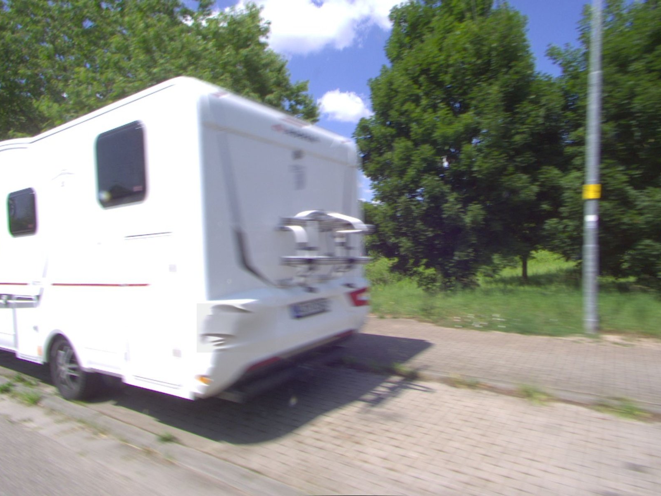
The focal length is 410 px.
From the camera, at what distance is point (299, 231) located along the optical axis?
138 inches

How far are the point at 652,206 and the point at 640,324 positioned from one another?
258 inches

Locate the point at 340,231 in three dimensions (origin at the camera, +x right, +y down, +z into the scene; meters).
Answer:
(0.10, -0.14, 3.65)

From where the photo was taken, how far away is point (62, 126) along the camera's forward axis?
4.11 meters

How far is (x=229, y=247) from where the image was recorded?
10.5 feet

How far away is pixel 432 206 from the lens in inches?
459

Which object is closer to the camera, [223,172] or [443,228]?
[223,172]

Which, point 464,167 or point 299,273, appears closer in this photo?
point 299,273

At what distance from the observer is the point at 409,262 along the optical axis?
48.9 feet

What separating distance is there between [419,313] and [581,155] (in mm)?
8226

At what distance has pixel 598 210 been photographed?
10150mm

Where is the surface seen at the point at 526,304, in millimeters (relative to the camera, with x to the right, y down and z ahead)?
(3696, 1021, 7444)

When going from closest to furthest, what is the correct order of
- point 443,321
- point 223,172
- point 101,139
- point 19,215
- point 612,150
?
point 223,172, point 101,139, point 19,215, point 443,321, point 612,150

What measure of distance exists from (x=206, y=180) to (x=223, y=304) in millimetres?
892

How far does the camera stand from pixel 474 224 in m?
11.4

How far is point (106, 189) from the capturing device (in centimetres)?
381

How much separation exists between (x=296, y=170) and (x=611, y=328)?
17.5 feet

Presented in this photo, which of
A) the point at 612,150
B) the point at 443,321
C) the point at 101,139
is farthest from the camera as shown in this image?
the point at 612,150

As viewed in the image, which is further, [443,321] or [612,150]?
[612,150]

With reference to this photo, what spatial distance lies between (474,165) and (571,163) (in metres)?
3.60

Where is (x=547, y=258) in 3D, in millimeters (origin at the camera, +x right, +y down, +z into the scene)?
(22622, 1060, 41094)

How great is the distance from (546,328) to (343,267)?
13.1ft

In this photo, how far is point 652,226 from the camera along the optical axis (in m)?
9.32
